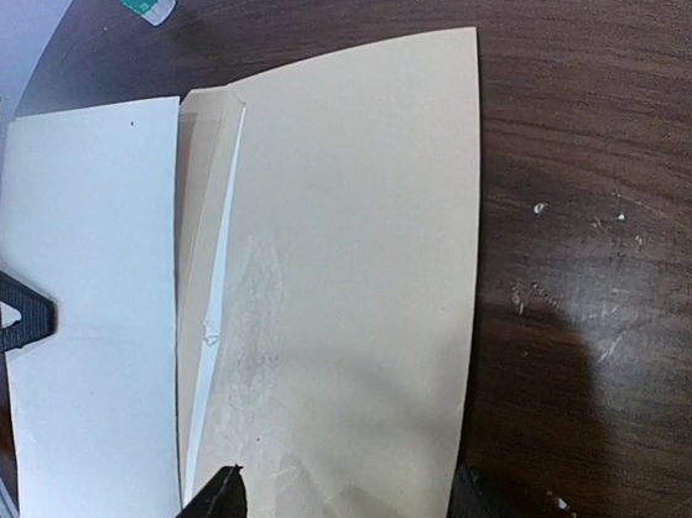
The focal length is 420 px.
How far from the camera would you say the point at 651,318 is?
82 mm

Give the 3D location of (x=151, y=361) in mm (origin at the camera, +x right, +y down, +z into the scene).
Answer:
(-79, 41, 154)

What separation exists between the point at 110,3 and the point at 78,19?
111 millimetres

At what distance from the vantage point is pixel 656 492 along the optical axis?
70 mm

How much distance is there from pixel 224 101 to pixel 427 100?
9.4cm

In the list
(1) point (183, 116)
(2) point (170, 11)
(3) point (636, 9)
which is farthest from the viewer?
(2) point (170, 11)

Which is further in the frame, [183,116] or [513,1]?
[183,116]

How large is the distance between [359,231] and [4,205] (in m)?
0.161

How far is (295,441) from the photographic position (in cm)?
11.7

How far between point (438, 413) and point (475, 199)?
0.188 ft

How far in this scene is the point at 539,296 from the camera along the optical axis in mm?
97

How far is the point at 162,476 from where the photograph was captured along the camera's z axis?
0.470 ft

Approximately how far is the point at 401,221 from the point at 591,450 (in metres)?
0.080

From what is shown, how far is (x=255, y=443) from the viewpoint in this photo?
4.86 inches

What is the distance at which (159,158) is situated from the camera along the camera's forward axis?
0.157 m

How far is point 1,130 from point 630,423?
0.727 metres

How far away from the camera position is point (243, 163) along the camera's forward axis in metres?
0.154

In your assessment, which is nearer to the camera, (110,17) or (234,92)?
(234,92)

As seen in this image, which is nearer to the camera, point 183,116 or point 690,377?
point 690,377

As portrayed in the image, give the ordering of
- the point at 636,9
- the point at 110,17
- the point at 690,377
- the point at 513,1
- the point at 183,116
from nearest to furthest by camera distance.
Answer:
1. the point at 690,377
2. the point at 636,9
3. the point at 513,1
4. the point at 183,116
5. the point at 110,17

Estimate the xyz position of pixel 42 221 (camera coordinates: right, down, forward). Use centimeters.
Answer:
(-13.0, -1.7, 14.7)

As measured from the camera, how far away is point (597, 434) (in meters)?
0.081

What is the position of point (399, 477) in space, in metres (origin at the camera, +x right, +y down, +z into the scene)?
(0.014, 0.058, 0.101)
